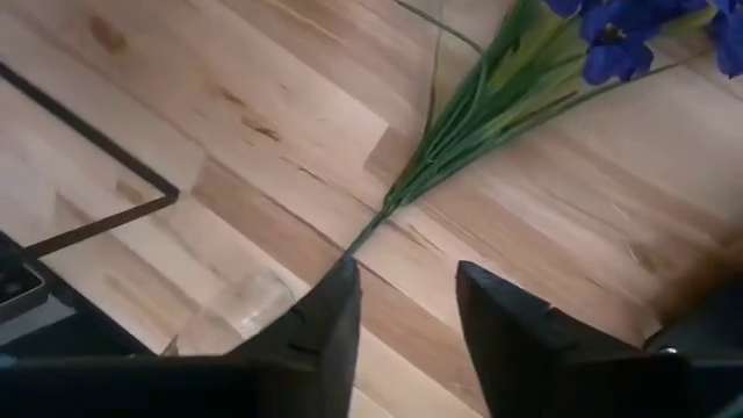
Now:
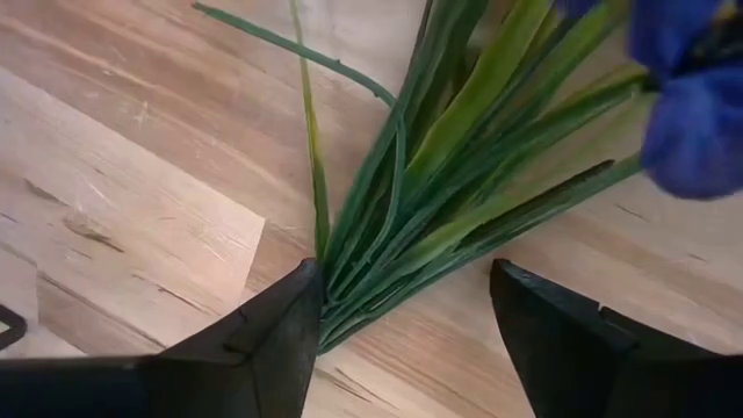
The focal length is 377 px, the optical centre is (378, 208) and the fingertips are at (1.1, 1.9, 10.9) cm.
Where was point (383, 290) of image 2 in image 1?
[453, 158]
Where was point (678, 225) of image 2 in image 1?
[611, 138]
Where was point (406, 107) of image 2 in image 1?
[488, 59]
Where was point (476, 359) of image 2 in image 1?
[501, 218]
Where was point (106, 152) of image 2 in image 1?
[293, 76]
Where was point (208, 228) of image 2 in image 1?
[348, 127]
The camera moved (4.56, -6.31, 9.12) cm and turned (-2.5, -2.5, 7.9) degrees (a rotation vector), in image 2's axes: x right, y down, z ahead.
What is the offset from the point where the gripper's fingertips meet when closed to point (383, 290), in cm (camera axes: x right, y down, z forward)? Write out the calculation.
Same point in image 1: (453, 158)
Lens distortion: small
Without the rotation = (453, 158) rotated by (2.5, 2.5, -7.9) degrees = (462, 129)
Parallax in y = 129 - 290 = -161 px
Pixels from centre = 129 - 208 = -79 px
Depth = (focal length · move down - pixels from centre · move ahead) / parallax = (377 · (-6.31) - (-79) · 9.12) / (-161) = (-2378.87 - (-720.48)) / (-161) = -1658.39 / (-161) = 10.3 cm
Right of the camera = (x - centre x) · depth / focal length = (383 - 378) · 10.3 / 377 = 0.1 cm
Down from the camera = (y - centre y) · depth / focal length = (290 - 208) · 10.3 / 377 = 2.2 cm
Offset = (right, down, depth) - fingertips = (0.1, 2.2, 10.3) - (1.1, 1.9, 10.9) = (-1.0, 0.3, -0.6) cm
Between the fingers? yes
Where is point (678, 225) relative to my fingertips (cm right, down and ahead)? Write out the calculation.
Same point in image 1: (611, 138)
Lens distortion: small
Without the rotation = (611, 138) rotated by (2.5, 2.5, -7.9) degrees = (624, 85)
Parallax in y = 85 - 225 = -140 px
Pixels from centre = 85 - 208 = -123 px
Depth = (focal length · move down - pixels from centre · move ahead) / parallax = (377 · (-6.31) - (-123) · 9.12) / (-140) = (-2378.87 - (-1121.76)) / (-140) = -1257.11 / (-140) = 9.0 cm
Right of the camera = (x - centre x) · depth / focal length = (678 - 378) · 9.0 / 377 = 7.2 cm
Down from the camera = (y - centre y) · depth / focal length = (225 - 208) · 9.0 / 377 = 0.4 cm
Offset = (right, down, depth) - fingertips = (7.2, 0.4, 9.0) - (1.1, 1.9, 10.9) = (6.1, -1.5, -1.9) cm
Between the fingers? no
